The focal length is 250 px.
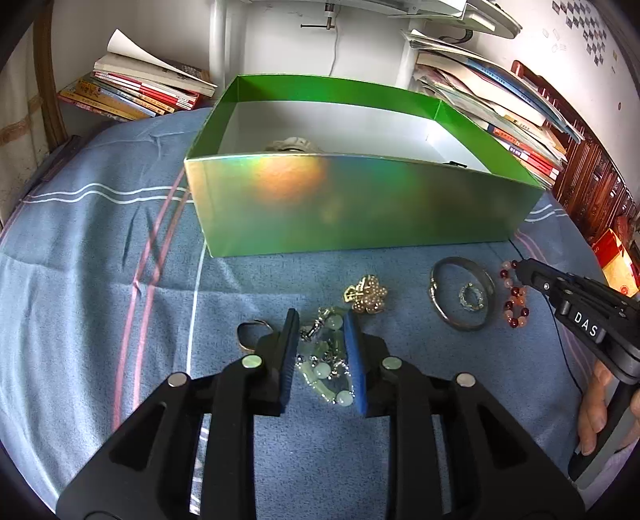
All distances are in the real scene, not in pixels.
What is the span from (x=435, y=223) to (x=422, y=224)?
0.46 inches

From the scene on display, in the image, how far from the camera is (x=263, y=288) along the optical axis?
141mm

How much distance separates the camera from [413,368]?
7.1cm

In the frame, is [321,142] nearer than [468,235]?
No

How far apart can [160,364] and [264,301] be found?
71mm

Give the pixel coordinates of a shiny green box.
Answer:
[360, 208]

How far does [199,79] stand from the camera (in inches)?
11.20

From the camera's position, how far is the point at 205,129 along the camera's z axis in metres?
0.118

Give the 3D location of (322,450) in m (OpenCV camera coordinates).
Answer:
(0.001, 0.092, 0.089)

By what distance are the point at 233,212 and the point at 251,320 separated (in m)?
0.059

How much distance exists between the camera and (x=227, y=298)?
0.134 meters

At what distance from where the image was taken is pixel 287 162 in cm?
10.4

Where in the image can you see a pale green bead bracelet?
(324, 360)

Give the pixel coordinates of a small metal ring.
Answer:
(250, 330)

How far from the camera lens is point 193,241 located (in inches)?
6.14

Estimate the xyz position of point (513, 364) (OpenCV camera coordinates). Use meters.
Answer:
(0.137, 0.078, 0.121)

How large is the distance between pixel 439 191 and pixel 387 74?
0.450 meters

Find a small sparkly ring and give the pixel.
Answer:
[472,297]

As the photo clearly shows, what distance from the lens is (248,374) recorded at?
0.225 feet

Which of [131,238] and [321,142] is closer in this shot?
[131,238]

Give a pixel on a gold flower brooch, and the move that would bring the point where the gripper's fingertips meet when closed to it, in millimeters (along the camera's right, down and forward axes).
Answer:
(365, 299), offset (25, -10, 1)

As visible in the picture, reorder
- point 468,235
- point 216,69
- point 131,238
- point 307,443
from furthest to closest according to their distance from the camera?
point 216,69 > point 468,235 > point 131,238 > point 307,443
